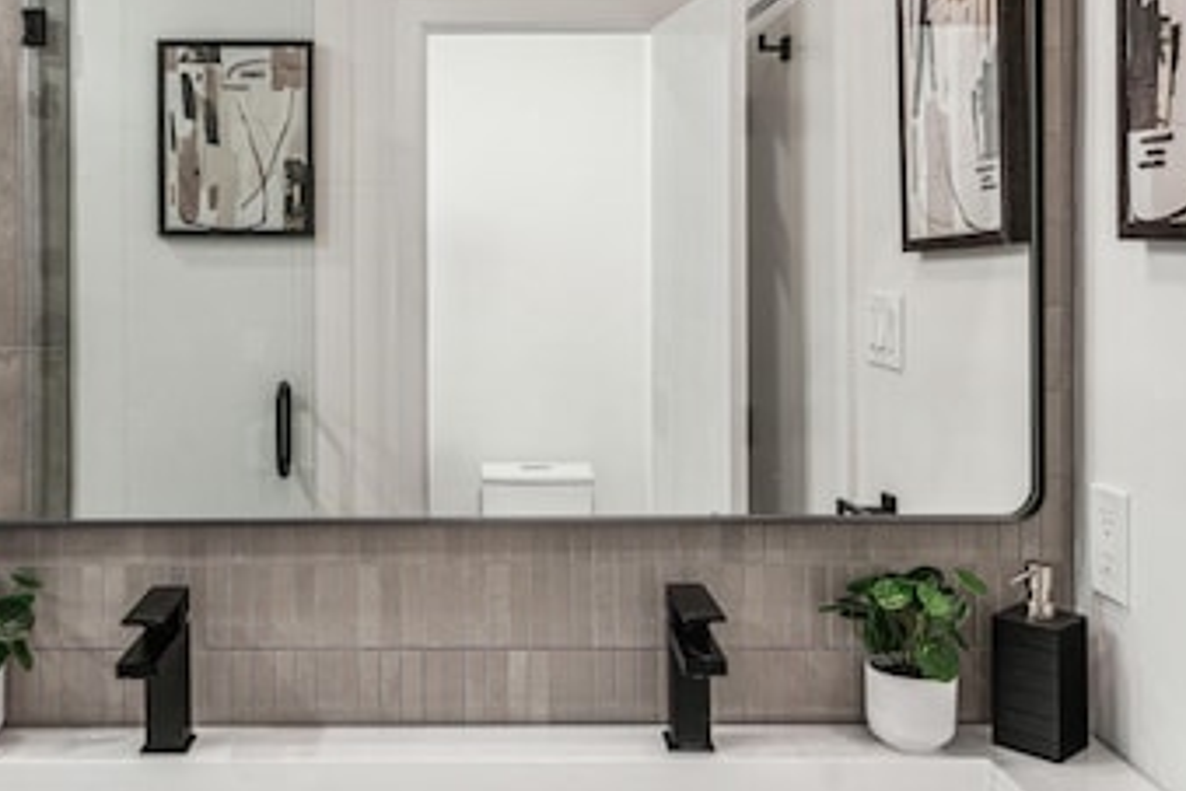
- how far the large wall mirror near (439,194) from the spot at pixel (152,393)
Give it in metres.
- 0.35m
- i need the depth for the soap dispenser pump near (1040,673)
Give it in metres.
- 1.78m
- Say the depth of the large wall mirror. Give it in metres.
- 1.85m
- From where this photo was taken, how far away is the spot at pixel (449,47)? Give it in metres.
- 1.85m
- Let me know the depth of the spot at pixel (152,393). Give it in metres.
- 1.86m
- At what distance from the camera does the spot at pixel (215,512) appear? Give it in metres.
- 1.86m
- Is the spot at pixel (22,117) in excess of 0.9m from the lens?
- Yes
